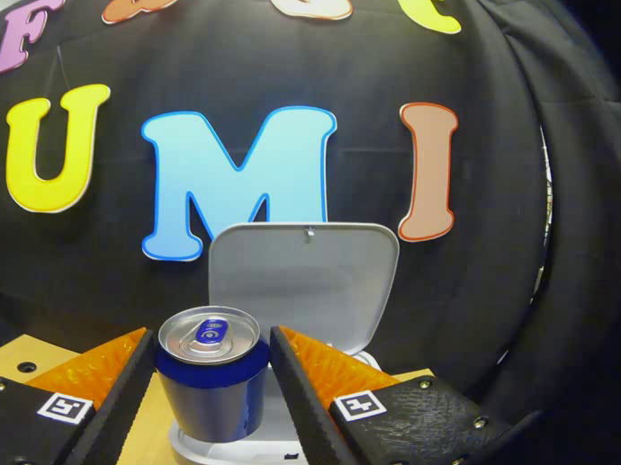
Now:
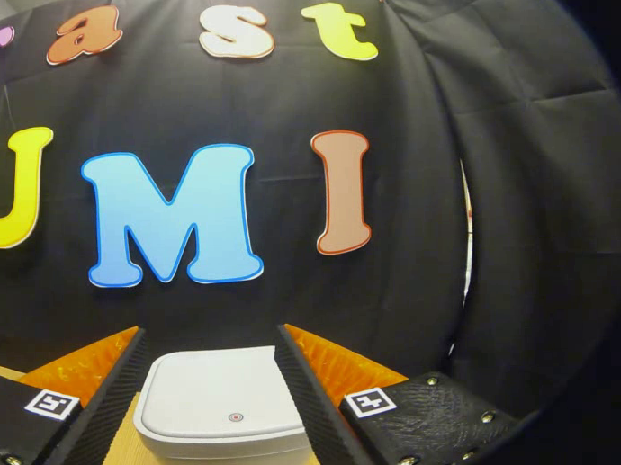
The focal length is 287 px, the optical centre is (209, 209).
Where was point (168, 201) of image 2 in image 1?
[238, 166]
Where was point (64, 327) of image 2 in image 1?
[109, 301]
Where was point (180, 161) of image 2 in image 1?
[252, 123]
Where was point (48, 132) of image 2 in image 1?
[104, 89]
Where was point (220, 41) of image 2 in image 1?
[293, 1]
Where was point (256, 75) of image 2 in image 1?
[334, 37]
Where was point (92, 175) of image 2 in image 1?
[153, 135]
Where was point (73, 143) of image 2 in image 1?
[132, 103]
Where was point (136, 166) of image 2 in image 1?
[203, 127]
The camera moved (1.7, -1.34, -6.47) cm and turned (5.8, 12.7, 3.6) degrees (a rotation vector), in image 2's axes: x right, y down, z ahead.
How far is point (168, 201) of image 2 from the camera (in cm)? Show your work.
Match in image 1: (238, 166)
Lens distortion: small
With the camera's turn undone = (238, 166) rotated by (-5.8, -12.7, -3.6) degrees = (172, 196)
Shift in y = 196 - 201 = -5 px, too small to triangulate
Depth by eye ≈ 54.3 cm
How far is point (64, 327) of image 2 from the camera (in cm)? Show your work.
Match in image 1: (109, 301)
Lens distortion: too large to triangulate
Depth by eye ≈ 52.9 cm
